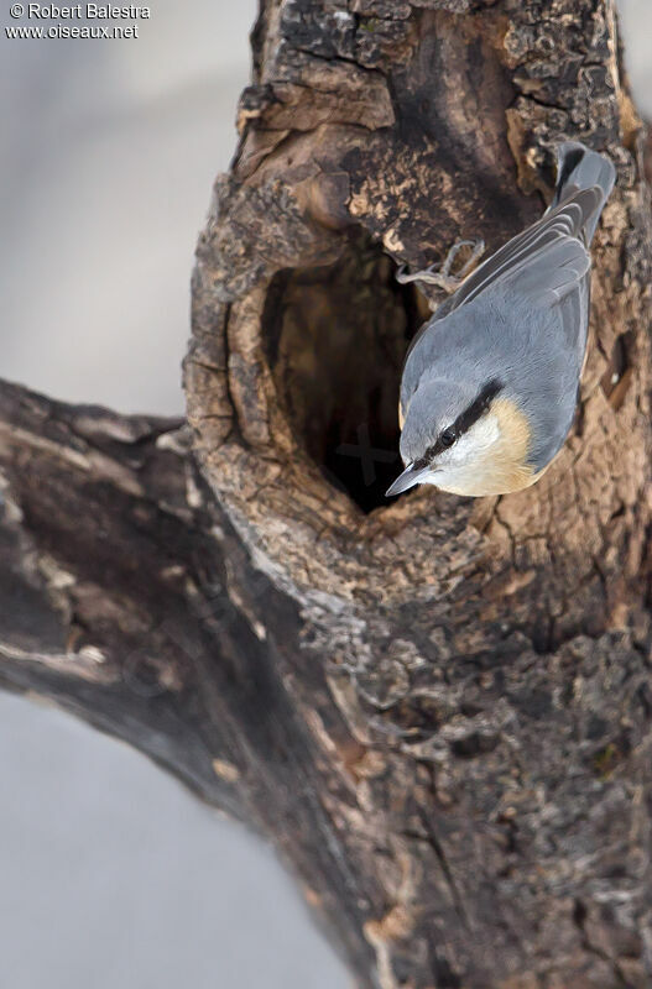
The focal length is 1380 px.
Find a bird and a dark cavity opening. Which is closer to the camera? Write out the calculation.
Bird: pixel (507, 349), depth: about 41.4 cm
Dark cavity opening: pixel (345, 364), depth: about 53.1 cm
Compare the depths: 41.4 < 53.1
Answer: bird
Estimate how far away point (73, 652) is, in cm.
54.6
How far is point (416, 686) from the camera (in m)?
0.48
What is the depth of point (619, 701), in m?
0.50
